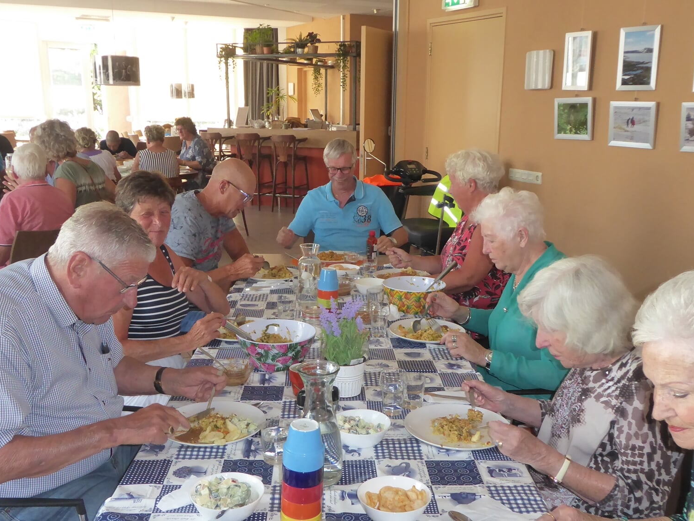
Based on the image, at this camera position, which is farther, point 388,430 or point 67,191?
point 67,191

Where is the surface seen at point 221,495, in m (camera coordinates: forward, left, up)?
(1.24, 0.26, -0.48)

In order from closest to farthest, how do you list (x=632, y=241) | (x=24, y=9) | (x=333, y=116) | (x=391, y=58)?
(x=632, y=241) < (x=391, y=58) < (x=24, y=9) < (x=333, y=116)

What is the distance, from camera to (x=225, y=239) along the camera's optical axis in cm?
357

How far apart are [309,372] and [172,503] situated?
0.39 meters

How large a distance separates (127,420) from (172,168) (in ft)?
18.7

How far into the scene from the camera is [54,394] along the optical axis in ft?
5.20

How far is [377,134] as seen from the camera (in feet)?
24.2

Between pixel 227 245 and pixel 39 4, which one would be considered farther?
pixel 39 4

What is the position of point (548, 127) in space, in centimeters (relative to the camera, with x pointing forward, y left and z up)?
(508, -168, 111)

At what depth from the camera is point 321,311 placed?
7.50 feet

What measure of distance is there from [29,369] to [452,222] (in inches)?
160

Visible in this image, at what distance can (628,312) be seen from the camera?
1.66 meters

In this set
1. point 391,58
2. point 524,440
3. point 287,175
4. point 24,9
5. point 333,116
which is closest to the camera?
point 524,440

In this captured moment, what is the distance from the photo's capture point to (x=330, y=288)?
96.3 inches

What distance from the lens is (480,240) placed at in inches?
119

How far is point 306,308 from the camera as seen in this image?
2.54 meters

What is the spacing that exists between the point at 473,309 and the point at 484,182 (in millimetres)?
953

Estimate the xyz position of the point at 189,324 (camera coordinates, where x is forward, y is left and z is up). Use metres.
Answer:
(2.89, 0.76, -0.31)

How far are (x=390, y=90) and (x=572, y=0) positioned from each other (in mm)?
2854

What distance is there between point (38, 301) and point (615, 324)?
151cm

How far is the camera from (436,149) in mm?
6640

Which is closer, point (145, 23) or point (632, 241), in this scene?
point (632, 241)
